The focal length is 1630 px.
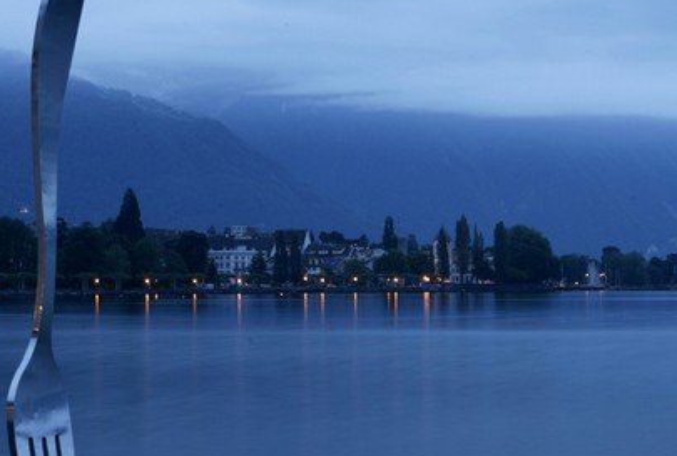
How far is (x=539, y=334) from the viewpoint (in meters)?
75.1

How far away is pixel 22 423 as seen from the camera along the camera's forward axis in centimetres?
1687

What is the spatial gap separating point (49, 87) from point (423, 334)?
58739 millimetres

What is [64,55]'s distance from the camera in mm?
16752

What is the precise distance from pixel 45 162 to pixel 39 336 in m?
1.82

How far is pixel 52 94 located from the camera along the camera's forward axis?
54.9ft

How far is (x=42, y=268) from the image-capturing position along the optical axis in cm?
1726

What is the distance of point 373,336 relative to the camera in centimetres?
7205

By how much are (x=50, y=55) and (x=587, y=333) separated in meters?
62.8

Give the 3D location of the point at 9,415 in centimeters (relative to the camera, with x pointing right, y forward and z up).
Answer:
(-337, 1663, -192)

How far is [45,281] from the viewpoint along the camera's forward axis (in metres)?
17.3

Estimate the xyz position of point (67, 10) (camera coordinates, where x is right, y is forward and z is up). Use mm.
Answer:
(-2751, 16572, 2208)

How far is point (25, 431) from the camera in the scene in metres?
17.0

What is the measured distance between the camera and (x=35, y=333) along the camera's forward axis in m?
17.1

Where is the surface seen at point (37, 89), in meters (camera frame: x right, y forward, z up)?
(-3.04, 16.46, 1.40)
